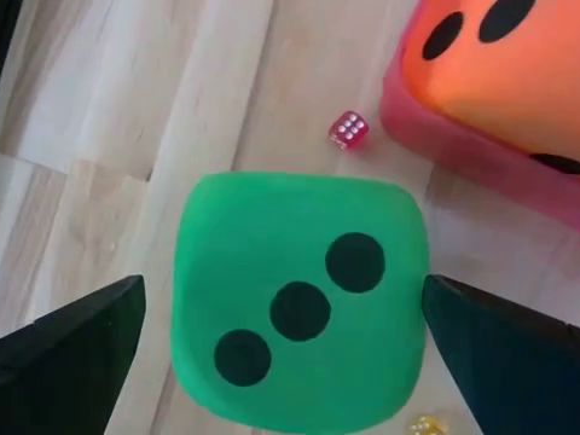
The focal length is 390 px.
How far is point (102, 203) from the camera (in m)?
0.202
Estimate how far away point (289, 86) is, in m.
0.192
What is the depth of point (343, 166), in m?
0.190
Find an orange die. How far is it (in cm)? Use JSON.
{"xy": [517, 65], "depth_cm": 10.2}
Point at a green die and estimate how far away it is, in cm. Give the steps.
Position in the image: (302, 247)
Opposite edges: (173, 297), (419, 310)
Size in pixels = √((419 − 173)² + (310 − 297)²) = 246 px
Real size ≈ 7.1 cm
Depth = focal length × real size / size in pixels = 390 × 7.1 / 246 = 11.3 cm
